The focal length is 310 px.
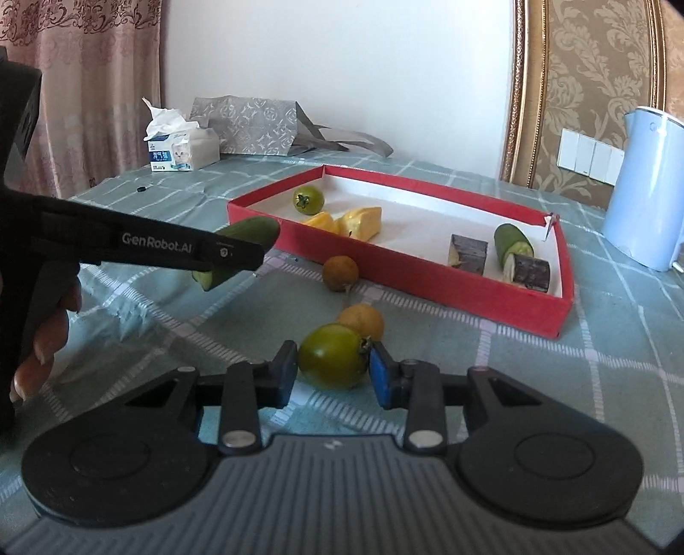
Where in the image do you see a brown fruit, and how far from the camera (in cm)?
[340,273], 23.2 cm

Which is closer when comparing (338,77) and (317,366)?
(317,366)

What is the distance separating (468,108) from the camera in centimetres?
66.7

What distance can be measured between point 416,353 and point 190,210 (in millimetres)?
328

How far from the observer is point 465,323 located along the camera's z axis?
20.7cm

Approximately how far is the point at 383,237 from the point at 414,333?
0.440 ft

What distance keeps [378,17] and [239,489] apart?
934mm

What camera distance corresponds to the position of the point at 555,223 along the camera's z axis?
29.3cm

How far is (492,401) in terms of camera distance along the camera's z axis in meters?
0.07

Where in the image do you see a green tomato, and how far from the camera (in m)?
[332,355], 0.127 m

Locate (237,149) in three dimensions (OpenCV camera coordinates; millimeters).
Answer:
(-198, -255, 621)

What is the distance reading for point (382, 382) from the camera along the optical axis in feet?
0.33

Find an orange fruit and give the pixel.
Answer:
(361, 321)

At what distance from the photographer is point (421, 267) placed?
0.22 m

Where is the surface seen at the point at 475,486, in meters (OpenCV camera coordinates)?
(0.024, 0.037, 0.041)

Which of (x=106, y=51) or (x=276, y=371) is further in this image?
(x=106, y=51)

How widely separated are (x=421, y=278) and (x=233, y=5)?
3.698 ft

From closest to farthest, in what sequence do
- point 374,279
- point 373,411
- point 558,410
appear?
1. point 558,410
2. point 373,411
3. point 374,279

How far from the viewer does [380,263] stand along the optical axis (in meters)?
0.23

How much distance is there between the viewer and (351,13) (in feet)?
2.16
